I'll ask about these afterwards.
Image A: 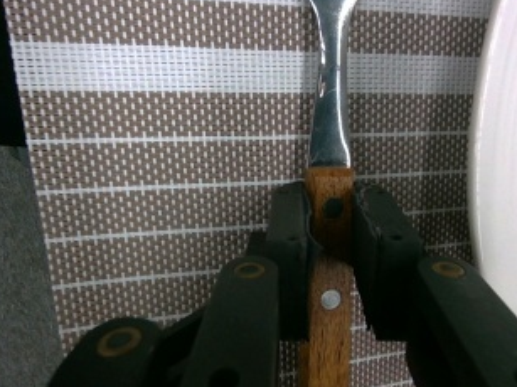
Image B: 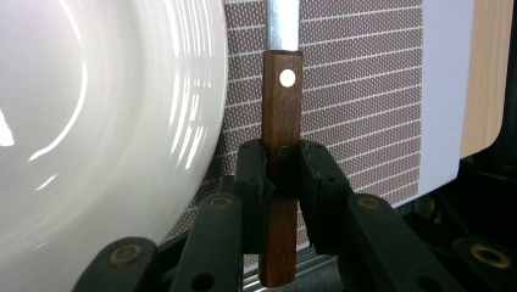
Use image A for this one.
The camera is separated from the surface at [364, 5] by 9.7 centimetres.
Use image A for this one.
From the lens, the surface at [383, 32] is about 9.9 centimetres away.
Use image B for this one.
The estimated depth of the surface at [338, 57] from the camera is 15.8 centimetres.
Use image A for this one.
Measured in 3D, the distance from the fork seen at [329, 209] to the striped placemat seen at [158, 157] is 4.7 centimetres.
